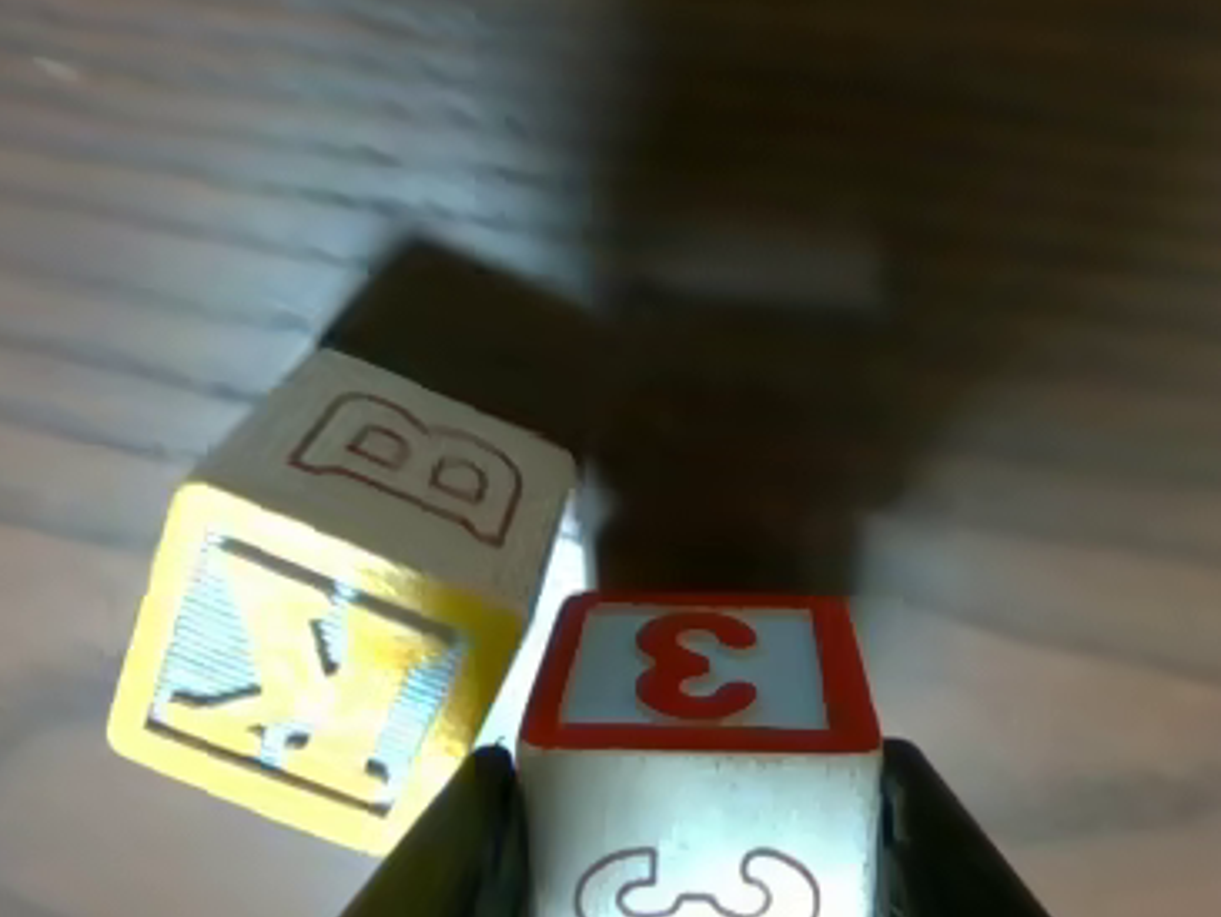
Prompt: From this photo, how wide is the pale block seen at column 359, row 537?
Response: 3.0 centimeters

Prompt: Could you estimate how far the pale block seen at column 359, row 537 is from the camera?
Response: 9.0 centimeters

